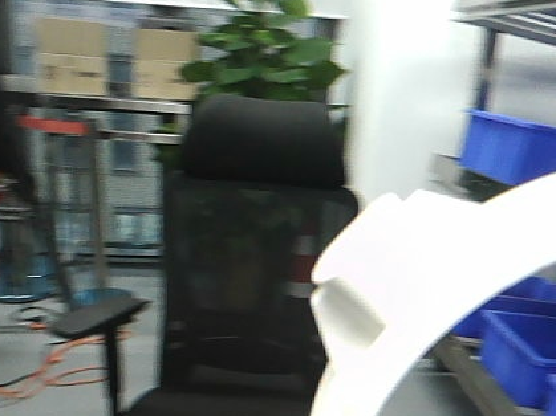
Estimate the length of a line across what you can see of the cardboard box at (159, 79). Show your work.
Actual size: about 21.4 cm
Edge pixels: (134, 78), (185, 81)
Size in pixels = sqrt((185 - 134)^2 + (81 - 78)^2) = 51 px
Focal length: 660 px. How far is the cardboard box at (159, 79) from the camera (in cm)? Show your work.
Depth = focal length * actual size / size in pixels = 660 * 21.4 / 51 = 276.9 cm
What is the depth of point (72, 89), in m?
2.84
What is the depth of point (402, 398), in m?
2.47
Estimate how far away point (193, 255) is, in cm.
163.8
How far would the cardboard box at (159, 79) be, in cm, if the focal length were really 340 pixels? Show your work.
Depth = focal length * actual size / size in pixels = 340 * 21.4 / 51 = 142.7 cm
